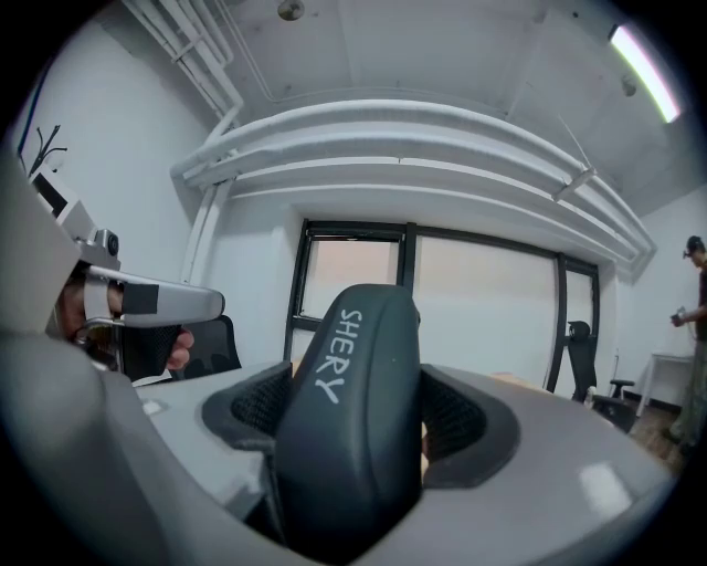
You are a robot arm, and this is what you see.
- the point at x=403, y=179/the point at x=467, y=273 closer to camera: The point at x=403, y=179
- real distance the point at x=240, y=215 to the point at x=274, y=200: 0.4 meters
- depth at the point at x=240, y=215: 1.3 meters
